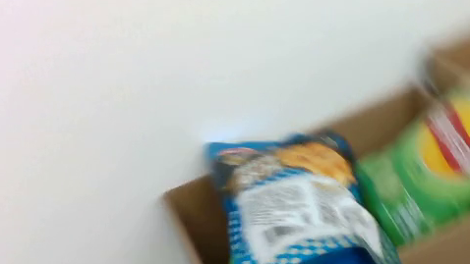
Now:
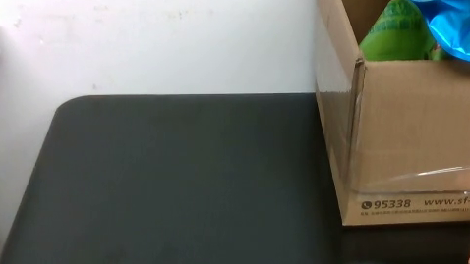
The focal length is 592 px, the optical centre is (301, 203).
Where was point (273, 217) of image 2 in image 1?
out of view
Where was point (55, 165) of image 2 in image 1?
out of view
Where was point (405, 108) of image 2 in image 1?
out of view
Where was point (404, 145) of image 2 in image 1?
out of view
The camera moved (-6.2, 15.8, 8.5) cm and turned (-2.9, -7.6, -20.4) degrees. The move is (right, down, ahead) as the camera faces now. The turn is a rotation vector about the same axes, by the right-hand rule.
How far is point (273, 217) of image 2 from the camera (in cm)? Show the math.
In image 1: out of view, so can't triangulate
Depth by eye ≈ 51.1 cm
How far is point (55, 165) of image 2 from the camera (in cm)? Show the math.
In image 1: out of view, so can't triangulate
Depth by eye ≈ 56.0 cm
